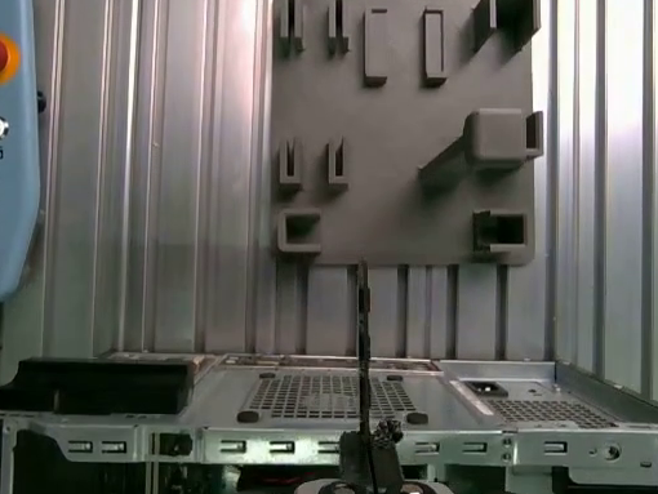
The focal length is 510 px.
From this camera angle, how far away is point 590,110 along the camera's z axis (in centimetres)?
40.9

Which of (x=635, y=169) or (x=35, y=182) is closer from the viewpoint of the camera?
(x=35, y=182)

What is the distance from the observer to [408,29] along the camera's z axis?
15.78 inches

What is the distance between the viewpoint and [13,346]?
398 mm

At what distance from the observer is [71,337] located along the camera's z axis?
0.399 m

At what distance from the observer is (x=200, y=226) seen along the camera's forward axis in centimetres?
40.2

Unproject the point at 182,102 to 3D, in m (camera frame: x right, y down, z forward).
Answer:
(-0.116, -0.114, 0.403)

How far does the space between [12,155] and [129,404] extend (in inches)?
8.57

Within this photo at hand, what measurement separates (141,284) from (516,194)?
303mm

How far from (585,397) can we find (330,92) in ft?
0.941

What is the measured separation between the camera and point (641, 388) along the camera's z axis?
40.4cm

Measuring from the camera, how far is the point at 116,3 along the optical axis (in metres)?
0.407

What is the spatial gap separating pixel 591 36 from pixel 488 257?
202mm

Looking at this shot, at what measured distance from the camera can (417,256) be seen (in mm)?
399

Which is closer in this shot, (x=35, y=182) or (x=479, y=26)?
(x=35, y=182)

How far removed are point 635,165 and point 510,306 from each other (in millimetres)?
154

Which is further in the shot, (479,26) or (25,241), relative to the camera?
(479,26)

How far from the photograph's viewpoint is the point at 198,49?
0.404 meters

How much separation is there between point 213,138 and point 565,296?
0.306 m

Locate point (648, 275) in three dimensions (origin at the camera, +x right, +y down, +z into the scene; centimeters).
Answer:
(25.7, 2.3, 40.6)

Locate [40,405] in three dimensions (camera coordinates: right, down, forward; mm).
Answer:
(-138, 76, 245)
